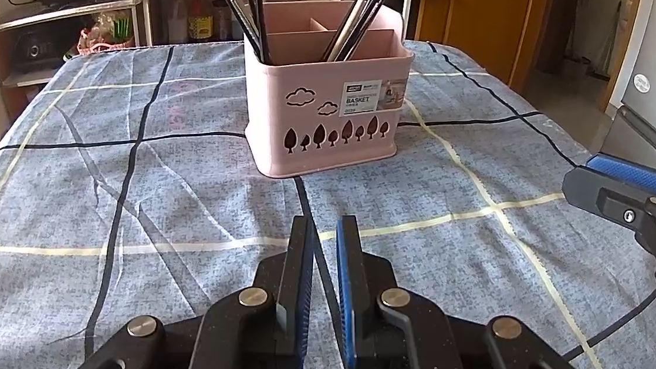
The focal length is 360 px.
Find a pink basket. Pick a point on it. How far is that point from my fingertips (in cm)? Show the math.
Where the fingertips would meet: pixel (327, 226), depth ≈ 13.1 cm
Pink basket: pixel (314, 115), depth ≈ 32.0 cm
Forward = object depth - fingertip depth = 32.0 - 13.1 = 18.9 cm
Right of the fingertips ≈ -1.2 cm
Down from the fingertips ≈ -5.0 cm
Straight-line distance = sqrt(forward^2 + right^2 + down^2) = sqrt(18.9^2 + (-1.2)^2 + (-5.0)^2) = 19.6 cm
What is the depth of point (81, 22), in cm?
117.1
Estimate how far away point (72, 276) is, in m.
0.206
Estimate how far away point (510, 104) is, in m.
0.503
